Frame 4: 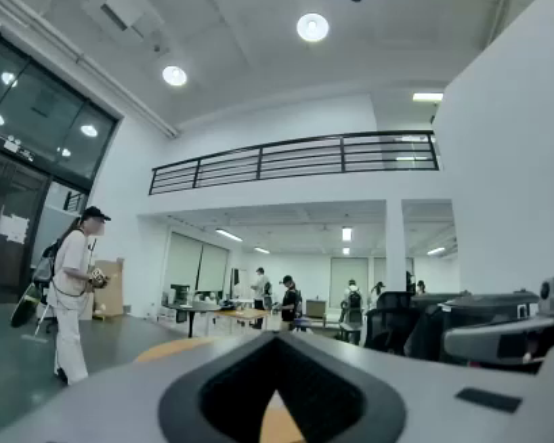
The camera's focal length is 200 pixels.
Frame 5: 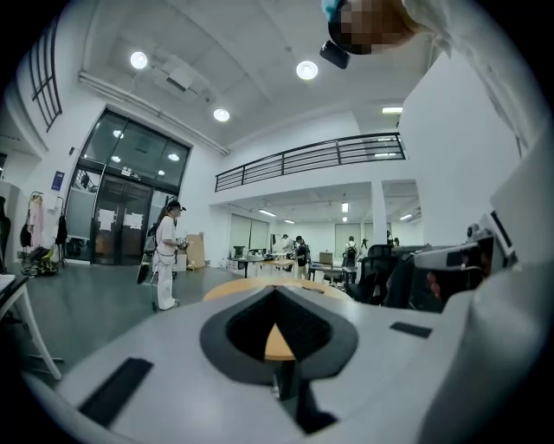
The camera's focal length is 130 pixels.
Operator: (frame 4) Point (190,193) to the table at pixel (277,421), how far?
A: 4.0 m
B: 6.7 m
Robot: A
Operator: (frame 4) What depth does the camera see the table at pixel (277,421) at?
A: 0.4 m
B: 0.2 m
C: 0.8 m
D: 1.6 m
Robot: A
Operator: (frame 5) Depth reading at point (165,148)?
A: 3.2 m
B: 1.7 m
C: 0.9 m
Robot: A
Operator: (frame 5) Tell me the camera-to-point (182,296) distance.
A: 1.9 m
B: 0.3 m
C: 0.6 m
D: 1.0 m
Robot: A
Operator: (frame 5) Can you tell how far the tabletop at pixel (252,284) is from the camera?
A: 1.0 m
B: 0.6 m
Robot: A
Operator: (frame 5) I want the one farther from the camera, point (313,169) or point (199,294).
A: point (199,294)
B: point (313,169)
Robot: B
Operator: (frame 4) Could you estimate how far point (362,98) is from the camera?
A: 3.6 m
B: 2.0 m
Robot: A
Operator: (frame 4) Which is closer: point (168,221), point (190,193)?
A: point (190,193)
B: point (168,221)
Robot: A
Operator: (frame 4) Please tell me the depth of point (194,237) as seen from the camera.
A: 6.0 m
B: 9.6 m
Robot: A
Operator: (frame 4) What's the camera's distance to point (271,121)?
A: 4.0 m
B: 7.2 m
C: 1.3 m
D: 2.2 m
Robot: A
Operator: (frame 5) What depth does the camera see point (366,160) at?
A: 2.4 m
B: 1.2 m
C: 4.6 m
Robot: A
